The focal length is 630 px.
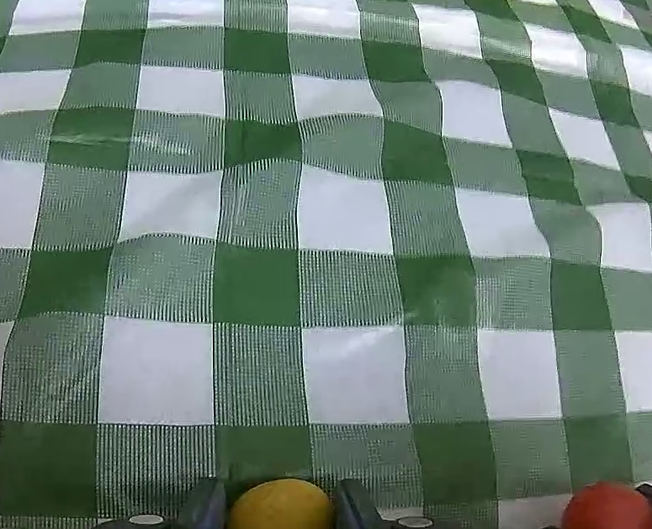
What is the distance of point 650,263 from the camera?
0.24 meters

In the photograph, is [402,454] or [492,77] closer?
[402,454]

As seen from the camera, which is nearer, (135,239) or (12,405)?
(12,405)

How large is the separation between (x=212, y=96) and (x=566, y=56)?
188 mm

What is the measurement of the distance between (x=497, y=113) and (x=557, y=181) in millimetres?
40

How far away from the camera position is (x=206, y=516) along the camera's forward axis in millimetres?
114

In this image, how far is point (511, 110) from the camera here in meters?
0.27

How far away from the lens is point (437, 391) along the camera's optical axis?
0.20 meters

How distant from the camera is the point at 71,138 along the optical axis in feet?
0.68

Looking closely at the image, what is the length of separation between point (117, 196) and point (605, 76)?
0.833 feet

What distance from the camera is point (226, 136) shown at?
22.3cm

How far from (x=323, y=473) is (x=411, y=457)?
2.9cm

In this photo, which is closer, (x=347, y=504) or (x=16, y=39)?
(x=347, y=504)

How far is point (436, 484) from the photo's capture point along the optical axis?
0.597 feet

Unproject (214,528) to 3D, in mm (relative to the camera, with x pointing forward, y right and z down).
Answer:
(117, -22, 53)

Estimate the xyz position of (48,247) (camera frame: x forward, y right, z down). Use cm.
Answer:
(18.4, -8.7, -0.7)

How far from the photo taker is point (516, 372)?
0.679ft
